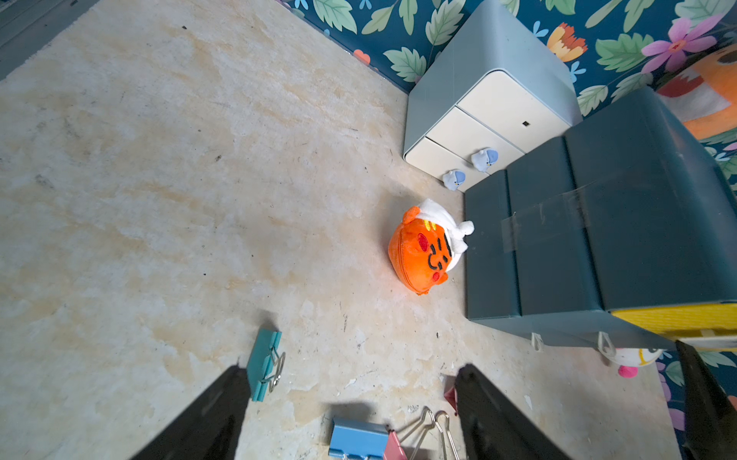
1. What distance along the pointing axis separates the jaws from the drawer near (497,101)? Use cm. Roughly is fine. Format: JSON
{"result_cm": 26}
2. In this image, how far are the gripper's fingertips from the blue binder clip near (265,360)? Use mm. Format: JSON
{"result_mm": 156}
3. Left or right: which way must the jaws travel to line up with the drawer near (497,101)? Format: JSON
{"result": "right"}
